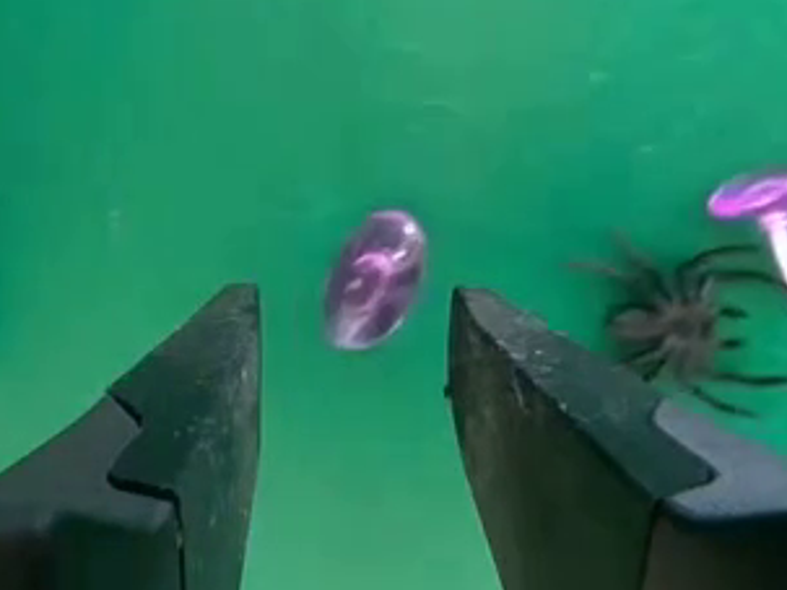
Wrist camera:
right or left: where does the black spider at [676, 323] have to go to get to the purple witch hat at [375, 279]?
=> left
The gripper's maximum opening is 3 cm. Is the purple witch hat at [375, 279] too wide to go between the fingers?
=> no
